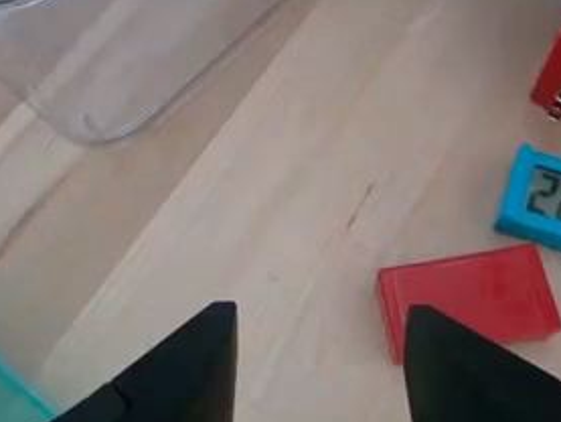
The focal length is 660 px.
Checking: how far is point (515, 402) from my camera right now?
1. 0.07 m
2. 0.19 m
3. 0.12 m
1. 0.07 m
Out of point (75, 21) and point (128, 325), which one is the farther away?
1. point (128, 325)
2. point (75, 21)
2. point (75, 21)
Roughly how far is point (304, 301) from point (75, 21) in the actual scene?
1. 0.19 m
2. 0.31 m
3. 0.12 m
1. 0.19 m
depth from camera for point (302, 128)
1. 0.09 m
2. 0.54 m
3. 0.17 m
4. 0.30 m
4. 0.30 m
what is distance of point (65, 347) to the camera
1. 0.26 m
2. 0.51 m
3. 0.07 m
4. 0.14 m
1. 0.26 m
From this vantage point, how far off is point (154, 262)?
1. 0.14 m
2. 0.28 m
2. 0.28 m
